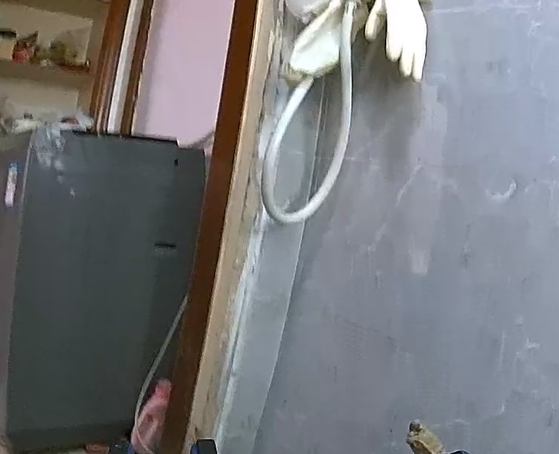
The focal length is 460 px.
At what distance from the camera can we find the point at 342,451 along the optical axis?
0.750 meters

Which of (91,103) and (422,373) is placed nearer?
(422,373)

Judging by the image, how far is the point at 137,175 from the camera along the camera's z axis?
43.14 inches

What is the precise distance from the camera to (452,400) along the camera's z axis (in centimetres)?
62.2

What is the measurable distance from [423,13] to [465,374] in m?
0.608

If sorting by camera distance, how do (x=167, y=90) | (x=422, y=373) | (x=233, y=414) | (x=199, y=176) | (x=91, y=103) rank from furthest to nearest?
(x=91, y=103), (x=167, y=90), (x=199, y=176), (x=233, y=414), (x=422, y=373)

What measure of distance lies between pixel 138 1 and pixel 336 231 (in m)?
1.564

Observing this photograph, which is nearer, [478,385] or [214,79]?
[478,385]

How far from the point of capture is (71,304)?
3.267ft

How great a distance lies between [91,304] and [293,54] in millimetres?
743

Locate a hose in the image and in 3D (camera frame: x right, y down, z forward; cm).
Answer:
(347, 85), at (12.8, -25.1, 77.6)

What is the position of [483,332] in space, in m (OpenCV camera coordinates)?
(0.306, 0.132, 0.614)

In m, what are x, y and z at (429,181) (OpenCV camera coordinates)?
(0.249, -0.083, 0.726)

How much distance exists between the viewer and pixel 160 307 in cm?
117.4

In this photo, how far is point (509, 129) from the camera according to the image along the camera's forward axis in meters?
0.627

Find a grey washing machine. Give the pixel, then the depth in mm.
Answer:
(88, 283), 1023 mm

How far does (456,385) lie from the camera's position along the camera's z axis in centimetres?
62.5

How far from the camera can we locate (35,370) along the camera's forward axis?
93.8 cm

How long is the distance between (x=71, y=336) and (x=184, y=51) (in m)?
1.039
